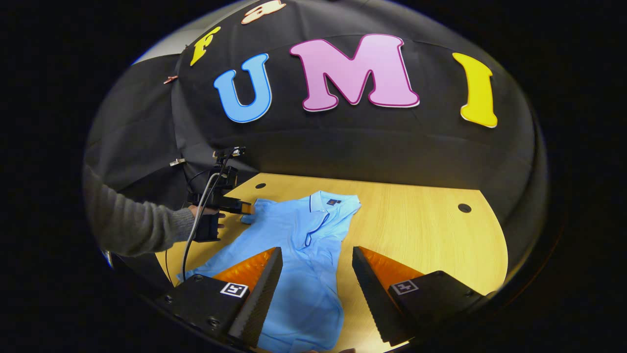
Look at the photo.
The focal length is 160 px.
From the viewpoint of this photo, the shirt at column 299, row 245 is 35.4 cm away.
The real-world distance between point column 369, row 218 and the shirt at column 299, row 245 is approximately 20.6 cm.
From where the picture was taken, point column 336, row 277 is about 25.3 cm away.
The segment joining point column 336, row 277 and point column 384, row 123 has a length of 46.7 cm.
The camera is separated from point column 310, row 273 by 26.8 cm.
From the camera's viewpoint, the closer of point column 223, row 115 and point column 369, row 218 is point column 369, row 218.
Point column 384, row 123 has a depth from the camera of 40.7 cm.
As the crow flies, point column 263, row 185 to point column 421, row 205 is 64.0 cm.
